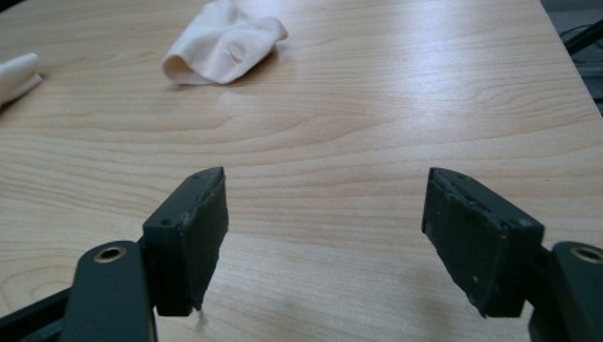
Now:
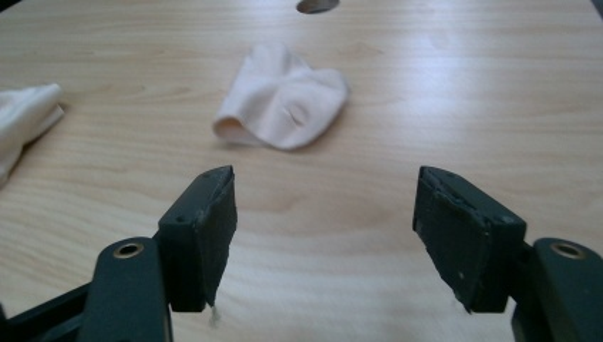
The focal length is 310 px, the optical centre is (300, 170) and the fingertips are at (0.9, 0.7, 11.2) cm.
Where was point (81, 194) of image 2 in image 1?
[48, 135]
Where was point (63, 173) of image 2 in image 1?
[34, 121]
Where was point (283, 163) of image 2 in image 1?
[224, 95]
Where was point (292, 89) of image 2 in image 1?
[233, 33]
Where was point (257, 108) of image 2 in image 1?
[203, 51]
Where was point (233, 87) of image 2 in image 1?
[182, 34]
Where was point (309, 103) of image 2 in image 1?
[245, 41]
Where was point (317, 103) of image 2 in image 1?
[253, 41]
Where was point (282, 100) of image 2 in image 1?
[224, 43]
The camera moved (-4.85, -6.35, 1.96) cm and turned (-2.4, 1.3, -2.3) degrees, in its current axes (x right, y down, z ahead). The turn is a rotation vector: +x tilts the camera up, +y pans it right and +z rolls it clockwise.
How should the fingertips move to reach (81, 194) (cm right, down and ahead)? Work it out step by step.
In image 1: (48, 135)
Lens distortion: small
Without the rotation = (48, 135) rotated by (2.4, -1.3, 2.3) degrees = (36, 110)
Disparity in y = 110 - 194 = -84 px
Pixels from centre = 110 - 170 = -60 px
Depth = (focal length × move down - pixels from centre × move ahead) / disparity = (310 × (-6.35) - (-60) × 1.96) / (-84) = (-1968.5 - (-117.6)) / (-84) = -1850.9 / (-84) = 22.0 cm
Right of the camera ≈ -15.7 cm
Down from the camera ≈ 1.7 cm
From the fingertips = (right, down, depth) - fingertips = (-15.7, 1.7, 22.0) - (0.9, 0.7, 11.2) = (-16.6, 1.0, 10.8) cm
Is that point where the fingertips would close? no
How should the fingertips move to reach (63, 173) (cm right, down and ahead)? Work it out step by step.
In image 1: (34, 121)
Lens distortion: small
Without the rotation = (34, 121) rotated by (2.4, -1.3, 2.3) degrees = (22, 95)
Disparity in y = 95 - 173 = -78 px
Pixels from centre = 95 - 170 = -75 px
Depth = (focal length × move down - pixels from centre × move ahead) / disparity = (310 × (-6.35) - (-75) × 1.96) / (-78) = (-1968.5 - (-147)) / (-78) = -1821.5 / (-78) = 23.4 cm
Right of the camera ≈ -18.2 cm
Down from the camera ≈ 0.2 cm
From the fingertips = (right, down, depth) - fingertips = (-18.2, 0.2, 23.4) - (0.9, 0.7, 11.2) = (-19.1, -0.5, 12.2) cm
Is that point where the fingertips would close? no
